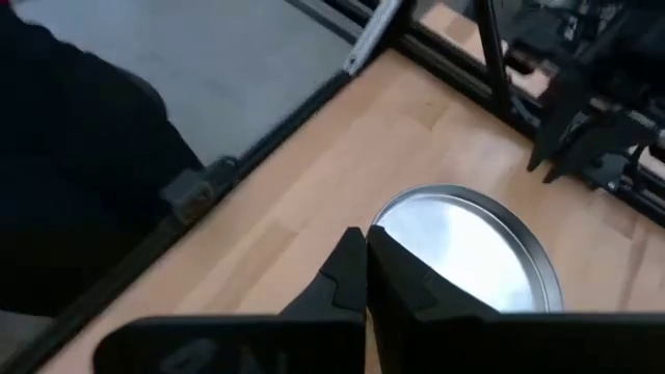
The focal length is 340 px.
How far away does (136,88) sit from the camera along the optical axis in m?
0.630

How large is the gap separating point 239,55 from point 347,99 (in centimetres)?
122.7

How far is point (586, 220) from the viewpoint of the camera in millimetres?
488

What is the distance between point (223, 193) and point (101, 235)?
244mm

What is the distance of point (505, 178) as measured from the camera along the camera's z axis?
49.8 centimetres

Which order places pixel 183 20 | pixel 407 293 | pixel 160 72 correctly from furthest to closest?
pixel 183 20 > pixel 160 72 > pixel 407 293

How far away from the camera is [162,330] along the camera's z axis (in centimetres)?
3.4

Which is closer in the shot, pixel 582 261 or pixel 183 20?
pixel 582 261

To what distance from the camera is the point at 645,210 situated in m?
0.505

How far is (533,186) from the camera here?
0.499 meters

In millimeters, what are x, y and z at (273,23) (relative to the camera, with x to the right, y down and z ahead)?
(-300, -822, 1696)

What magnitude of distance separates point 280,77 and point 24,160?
1.161m

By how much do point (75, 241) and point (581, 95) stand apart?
0.632 metres

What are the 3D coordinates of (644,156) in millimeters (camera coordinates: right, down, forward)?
(518, -50, 556)

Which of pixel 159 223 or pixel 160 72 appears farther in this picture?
pixel 160 72

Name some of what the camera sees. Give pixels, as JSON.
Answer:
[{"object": "silver-topped can", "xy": [468, 247]}]

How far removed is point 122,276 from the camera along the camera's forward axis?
1.135 feet

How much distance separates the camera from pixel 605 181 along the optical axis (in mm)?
499
